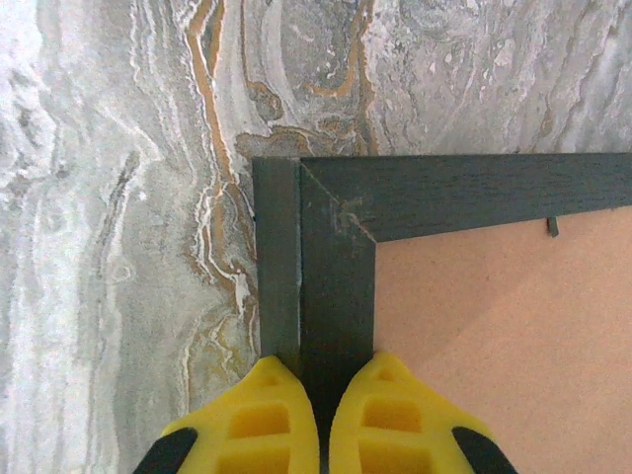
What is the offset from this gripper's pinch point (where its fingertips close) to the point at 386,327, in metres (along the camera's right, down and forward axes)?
(0.018, -0.011, 0.013)

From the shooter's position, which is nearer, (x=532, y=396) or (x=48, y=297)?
(x=48, y=297)

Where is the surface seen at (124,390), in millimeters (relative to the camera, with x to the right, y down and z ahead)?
(-44, 35, 87)

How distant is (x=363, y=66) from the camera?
0.331 feet

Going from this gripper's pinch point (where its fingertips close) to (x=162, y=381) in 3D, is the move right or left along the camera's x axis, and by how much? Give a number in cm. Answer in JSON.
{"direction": "left", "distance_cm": 3.8}

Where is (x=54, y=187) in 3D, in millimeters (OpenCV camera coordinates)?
(-51, -10, 74)

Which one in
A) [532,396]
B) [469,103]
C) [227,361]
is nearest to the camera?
[227,361]

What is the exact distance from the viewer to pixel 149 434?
9.2 cm

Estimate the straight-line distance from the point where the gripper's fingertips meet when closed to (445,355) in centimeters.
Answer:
4.7

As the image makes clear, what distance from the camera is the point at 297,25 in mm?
91

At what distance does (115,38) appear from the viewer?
0.074 meters

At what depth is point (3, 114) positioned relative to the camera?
0.224ft

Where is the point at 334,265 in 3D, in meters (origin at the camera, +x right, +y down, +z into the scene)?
(0.003, 0.006, 0.079)

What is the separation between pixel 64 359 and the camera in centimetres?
8.0

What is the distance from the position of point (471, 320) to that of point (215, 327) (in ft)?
0.262

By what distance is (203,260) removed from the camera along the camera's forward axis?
0.296 ft

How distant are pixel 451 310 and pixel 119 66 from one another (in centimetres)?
10.7

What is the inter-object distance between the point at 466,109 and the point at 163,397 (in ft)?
0.391

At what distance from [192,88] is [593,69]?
15.5 centimetres

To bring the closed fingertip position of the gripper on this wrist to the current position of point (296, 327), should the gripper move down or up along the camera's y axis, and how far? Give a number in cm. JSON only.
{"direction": "up", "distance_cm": 1.7}

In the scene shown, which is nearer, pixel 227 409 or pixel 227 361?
pixel 227 409

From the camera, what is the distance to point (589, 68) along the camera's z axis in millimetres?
148

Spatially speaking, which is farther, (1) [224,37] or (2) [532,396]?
(2) [532,396]

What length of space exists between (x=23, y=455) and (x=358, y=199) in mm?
88

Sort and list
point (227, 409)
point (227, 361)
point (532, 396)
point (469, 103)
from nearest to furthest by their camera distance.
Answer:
point (227, 409)
point (227, 361)
point (469, 103)
point (532, 396)

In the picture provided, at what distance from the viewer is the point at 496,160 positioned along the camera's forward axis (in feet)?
0.324
